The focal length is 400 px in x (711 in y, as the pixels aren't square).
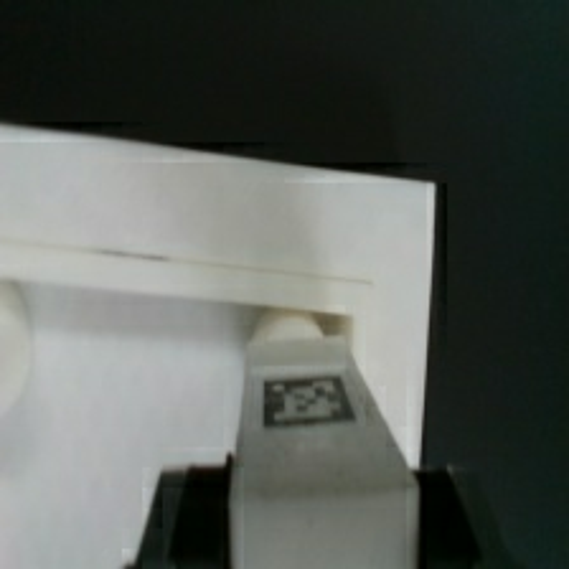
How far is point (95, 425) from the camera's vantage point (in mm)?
153

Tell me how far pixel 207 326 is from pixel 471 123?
11.4 centimetres

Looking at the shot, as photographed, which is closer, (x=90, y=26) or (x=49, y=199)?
(x=49, y=199)

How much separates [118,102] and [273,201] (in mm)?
66

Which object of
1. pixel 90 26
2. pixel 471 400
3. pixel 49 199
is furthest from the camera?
pixel 471 400

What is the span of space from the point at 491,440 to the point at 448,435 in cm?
1.9

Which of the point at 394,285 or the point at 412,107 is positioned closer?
the point at 394,285

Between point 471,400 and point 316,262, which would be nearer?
point 316,262

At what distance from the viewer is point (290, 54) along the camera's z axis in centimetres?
15.3

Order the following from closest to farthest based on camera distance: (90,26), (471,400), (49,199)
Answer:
(49,199), (90,26), (471,400)

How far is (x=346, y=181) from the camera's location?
0.129 meters

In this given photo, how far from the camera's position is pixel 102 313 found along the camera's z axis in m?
0.150

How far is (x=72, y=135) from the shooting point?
121 millimetres

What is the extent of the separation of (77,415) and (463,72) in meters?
0.167

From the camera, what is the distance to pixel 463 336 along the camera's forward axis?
16.7cm

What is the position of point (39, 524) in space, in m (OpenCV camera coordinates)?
(-0.096, 0.053, 0.154)

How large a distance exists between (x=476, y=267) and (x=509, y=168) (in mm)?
26

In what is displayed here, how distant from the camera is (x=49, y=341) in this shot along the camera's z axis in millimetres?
149

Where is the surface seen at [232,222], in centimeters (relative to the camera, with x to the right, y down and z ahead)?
(-1.8, -1.0, 12.6)

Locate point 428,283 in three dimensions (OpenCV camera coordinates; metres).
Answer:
(0.046, 0.001, 0.134)

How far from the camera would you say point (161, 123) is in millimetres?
150

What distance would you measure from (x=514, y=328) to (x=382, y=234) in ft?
0.250

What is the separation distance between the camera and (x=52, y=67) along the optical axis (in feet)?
0.476
